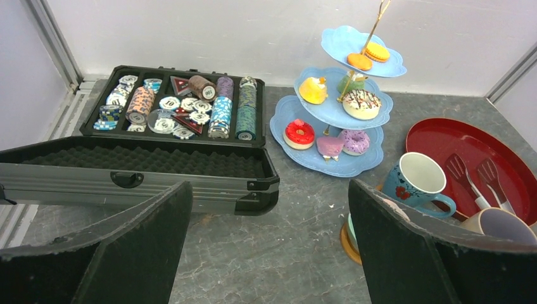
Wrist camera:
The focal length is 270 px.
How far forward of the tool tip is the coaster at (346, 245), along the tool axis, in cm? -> Looks like 9 cm.
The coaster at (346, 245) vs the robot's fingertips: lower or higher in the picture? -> The coaster at (346, 245) is lower in the picture.
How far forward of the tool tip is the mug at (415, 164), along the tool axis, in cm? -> Looks like 21 cm.
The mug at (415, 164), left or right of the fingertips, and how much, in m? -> Maybe 0.25 m to the right.
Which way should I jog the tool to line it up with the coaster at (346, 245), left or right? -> Right, that's it.
